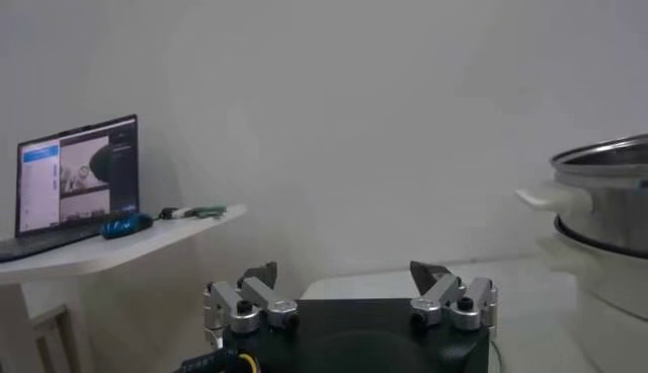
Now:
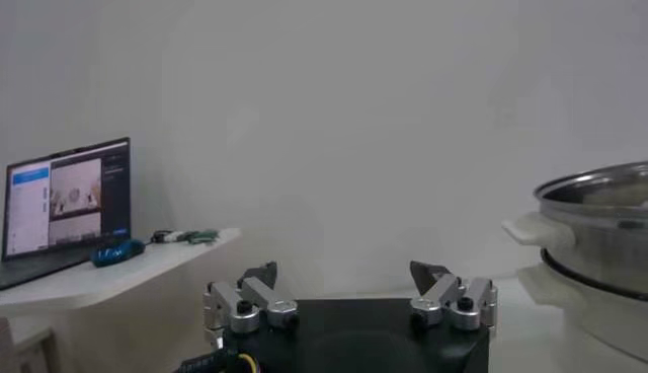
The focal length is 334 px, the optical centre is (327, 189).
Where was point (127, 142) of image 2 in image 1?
[134, 119]
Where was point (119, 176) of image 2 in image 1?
[127, 154]
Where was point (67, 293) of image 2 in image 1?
[77, 260]
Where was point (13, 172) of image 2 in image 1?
[24, 150]
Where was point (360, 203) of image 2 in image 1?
[368, 180]
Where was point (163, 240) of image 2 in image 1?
[171, 216]
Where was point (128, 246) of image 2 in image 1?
[136, 219]
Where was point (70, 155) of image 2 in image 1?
[78, 133]
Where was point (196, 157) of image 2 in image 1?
[203, 135]
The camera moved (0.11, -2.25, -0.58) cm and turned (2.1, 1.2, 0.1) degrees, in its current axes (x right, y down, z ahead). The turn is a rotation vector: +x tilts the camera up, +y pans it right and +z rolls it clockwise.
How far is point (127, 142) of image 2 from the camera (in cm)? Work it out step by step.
Same point in image 1: (134, 119)
Lens distortion: small
With the camera's turn undone = (134, 119) rotated by (-2.1, -1.2, -0.1) degrees = (126, 131)
Shift in y = 131 − 142 = -11 px
Pixels from centre = 131 − 189 = -58 px
Depth = (focal length × move down − pixels from centre × move ahead) / shift = (334 × (-2.25) − (-58) × (-0.58)) / (-11) = (-751.5 − 33.64) / (-11) = -785.14 / (-11) = 71.4 cm
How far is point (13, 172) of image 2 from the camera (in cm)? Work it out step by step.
Same point in image 1: (24, 150)
Lens distortion: small
With the camera's turn undone = (24, 150) rotated by (-2.1, -1.2, -0.1) degrees = (12, 162)
Shift in y = 162 − 172 = -10 px
Pixels from centre = 162 − 189 = -27 px
Depth = (focal length × move down − pixels from centre × move ahead) / shift = (334 × (-2.25) − (-27) × (-0.58)) / (-10) = (-751.5 − 15.66) / (-10) = -767.16 / (-10) = 76.7 cm
